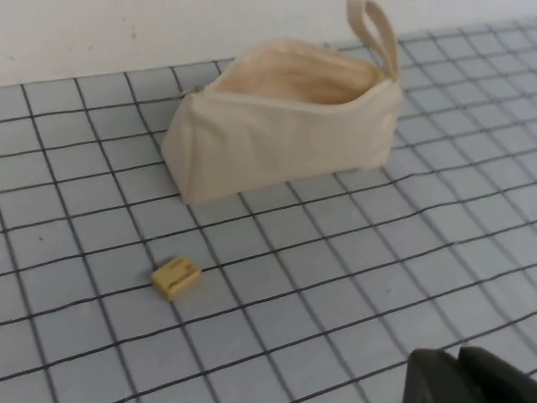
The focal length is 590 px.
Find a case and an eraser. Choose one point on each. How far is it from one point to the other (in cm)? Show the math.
Case: at (288, 123), depth ≈ 46.4 cm
Eraser: at (176, 278), depth ≈ 45.0 cm
Offset across the image ≈ 14.9 cm
Depth offset = 46.4 − 45.0 = 1.4 cm
Total distance = √(offset across the image² + depth offset²) = √(14.9² + 1.4²) = 15.0 cm
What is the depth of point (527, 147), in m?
0.65
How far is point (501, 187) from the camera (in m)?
0.59
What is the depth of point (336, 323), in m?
0.46
